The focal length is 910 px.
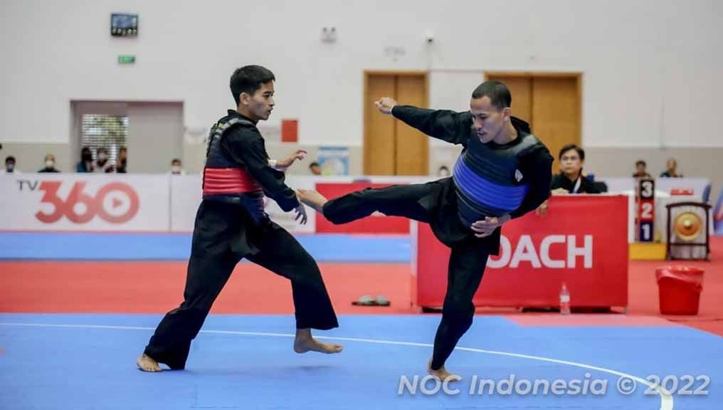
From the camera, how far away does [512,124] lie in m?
5.75

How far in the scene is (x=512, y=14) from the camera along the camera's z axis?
25.5 metres

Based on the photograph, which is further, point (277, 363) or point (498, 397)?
point (277, 363)

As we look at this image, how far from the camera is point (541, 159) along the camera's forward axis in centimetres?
545

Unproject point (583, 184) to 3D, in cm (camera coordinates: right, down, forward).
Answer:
(235, -22, 971)

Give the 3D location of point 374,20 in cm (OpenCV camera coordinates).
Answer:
(37, -510, 2538)

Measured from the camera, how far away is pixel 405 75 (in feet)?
85.0

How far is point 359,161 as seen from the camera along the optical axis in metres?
25.7

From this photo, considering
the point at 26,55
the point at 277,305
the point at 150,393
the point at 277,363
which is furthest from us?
the point at 26,55

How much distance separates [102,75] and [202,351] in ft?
66.1

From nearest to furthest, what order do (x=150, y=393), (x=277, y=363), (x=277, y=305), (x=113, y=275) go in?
(x=150, y=393) < (x=277, y=363) < (x=277, y=305) < (x=113, y=275)

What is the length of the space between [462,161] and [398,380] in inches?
56.4

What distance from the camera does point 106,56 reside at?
83.0ft

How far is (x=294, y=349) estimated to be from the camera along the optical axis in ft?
21.2

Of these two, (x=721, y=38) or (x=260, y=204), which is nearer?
(x=260, y=204)

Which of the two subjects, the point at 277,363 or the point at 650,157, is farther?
the point at 650,157

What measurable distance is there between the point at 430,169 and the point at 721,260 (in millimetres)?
11093

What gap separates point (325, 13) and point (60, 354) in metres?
19.9

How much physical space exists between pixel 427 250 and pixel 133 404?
15.2ft

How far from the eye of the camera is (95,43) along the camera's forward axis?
25.4 metres

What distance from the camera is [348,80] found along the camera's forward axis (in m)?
25.5

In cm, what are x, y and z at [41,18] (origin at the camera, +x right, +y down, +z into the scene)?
(-890, -518, 2544)

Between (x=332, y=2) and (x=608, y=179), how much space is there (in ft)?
29.5
